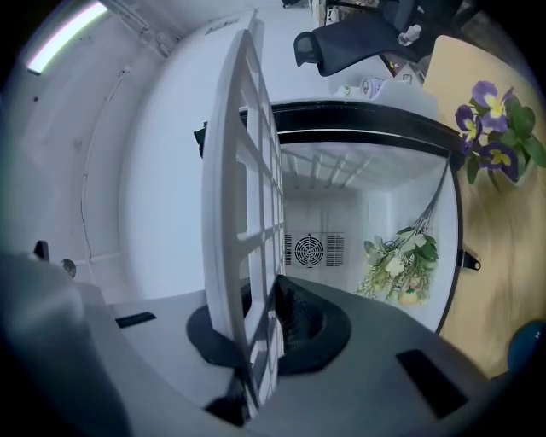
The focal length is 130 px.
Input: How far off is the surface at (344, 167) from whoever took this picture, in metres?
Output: Seen from the camera, the surface at (344, 167) lies at a depth of 0.216 m.
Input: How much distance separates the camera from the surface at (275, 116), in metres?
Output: The depth of the surface at (275, 116) is 0.142 m.
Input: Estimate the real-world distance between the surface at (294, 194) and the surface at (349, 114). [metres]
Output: In the real scene, the surface at (294, 194) and the surface at (349, 114) are separated by 0.260 m, point to point.
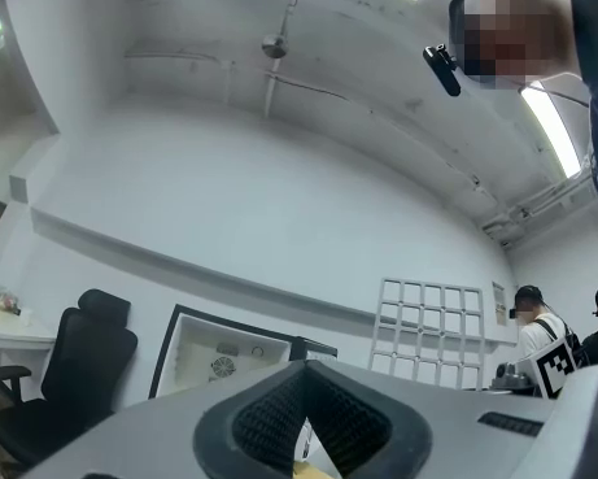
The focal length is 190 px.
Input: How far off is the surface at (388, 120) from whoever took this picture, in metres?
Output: Seen from the camera, the surface at (388, 120) lies at a depth of 1.557 m.
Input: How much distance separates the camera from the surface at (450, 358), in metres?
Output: The depth of the surface at (450, 358) is 1.275 m.
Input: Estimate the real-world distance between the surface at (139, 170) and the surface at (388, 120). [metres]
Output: In the real scene, the surface at (139, 170) and the surface at (388, 120) are separated by 2.091 m, point to point.
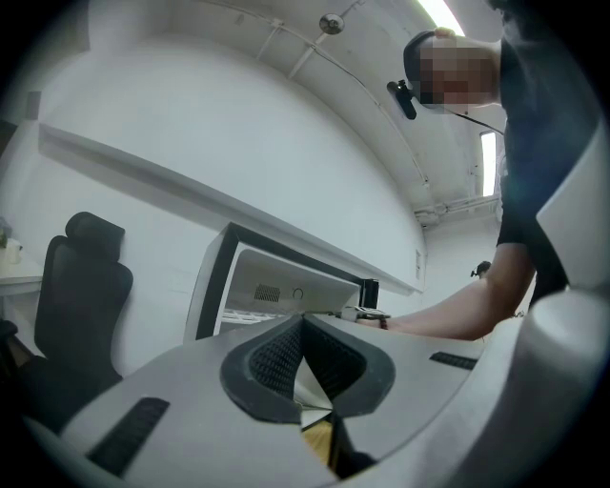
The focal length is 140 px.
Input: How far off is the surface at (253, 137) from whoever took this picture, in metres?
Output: Seen from the camera, the surface at (253, 137) lies at a depth of 0.771 m.
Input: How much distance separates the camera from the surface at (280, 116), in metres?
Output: The depth of the surface at (280, 116) is 0.914 m.
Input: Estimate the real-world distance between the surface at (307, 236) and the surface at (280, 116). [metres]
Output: In the real scene, the surface at (307, 236) and the surface at (280, 116) are separated by 0.985 m, point to point.
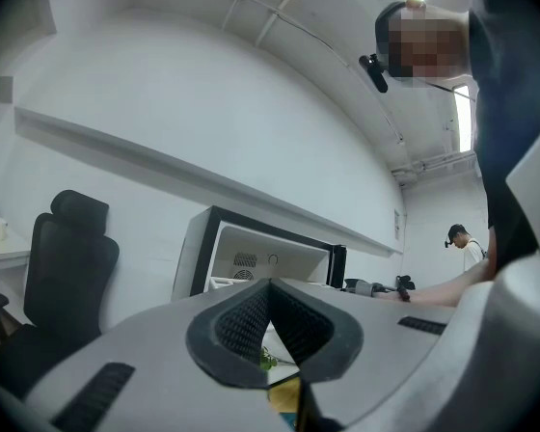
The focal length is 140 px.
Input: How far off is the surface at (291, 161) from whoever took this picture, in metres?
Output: Seen from the camera, the surface at (291, 161) lies at a depth of 1.043 m.
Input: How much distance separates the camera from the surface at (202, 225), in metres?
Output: The depth of the surface at (202, 225) is 0.287 m.
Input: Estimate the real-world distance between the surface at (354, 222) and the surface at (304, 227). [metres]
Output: In the real scene, the surface at (354, 222) and the surface at (304, 227) are separated by 0.639 m, point to point.
